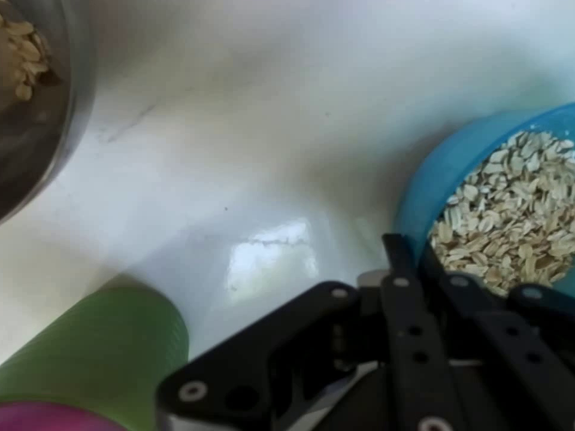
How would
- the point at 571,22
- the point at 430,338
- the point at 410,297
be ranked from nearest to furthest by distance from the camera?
the point at 430,338, the point at 410,297, the point at 571,22

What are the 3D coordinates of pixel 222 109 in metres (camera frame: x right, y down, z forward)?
(-0.027, -0.044, 0.188)

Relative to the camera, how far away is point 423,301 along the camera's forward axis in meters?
0.113

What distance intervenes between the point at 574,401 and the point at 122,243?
0.186 m

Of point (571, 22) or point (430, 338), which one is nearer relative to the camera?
point (430, 338)

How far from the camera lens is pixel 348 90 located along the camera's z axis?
0.607ft

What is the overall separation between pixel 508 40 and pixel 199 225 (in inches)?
6.17

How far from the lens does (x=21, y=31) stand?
0.175 m

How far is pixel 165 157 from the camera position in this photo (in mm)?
194

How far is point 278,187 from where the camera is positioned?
0.650 feet

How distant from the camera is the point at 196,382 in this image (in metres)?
0.089

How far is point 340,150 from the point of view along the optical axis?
0.193 m

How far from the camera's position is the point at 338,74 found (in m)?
0.183

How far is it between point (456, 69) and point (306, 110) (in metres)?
0.066

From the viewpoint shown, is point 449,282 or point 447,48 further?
point 447,48

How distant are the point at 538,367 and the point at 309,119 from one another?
13.4 cm

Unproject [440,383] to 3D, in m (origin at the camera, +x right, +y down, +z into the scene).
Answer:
(0.028, 0.030, 0.077)

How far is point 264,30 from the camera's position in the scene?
0.179 meters

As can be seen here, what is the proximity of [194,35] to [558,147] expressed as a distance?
15.7cm

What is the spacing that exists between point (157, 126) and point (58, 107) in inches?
1.42

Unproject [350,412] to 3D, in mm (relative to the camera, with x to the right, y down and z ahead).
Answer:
(12, 37, 82)

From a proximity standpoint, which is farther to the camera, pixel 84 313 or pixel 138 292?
pixel 138 292

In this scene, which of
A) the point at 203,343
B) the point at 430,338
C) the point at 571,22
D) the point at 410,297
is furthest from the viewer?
the point at 203,343
